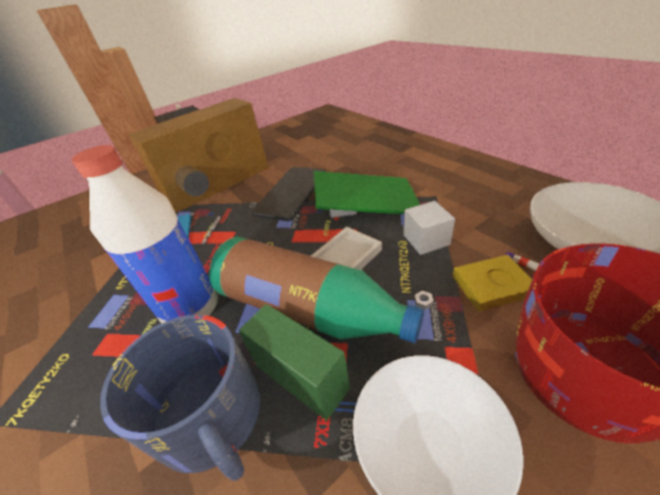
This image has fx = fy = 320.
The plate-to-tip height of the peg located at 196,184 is 0.03 metres.
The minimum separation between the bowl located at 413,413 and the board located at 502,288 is 0.09 metres.
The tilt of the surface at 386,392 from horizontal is 45°.
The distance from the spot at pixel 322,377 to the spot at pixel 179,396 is 0.15 metres.
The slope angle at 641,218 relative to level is 46°.
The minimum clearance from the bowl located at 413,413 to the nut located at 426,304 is 0.07 metres.
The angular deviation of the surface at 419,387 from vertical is 52°.
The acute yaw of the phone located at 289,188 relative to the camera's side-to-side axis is 70°.
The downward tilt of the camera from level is 41°.
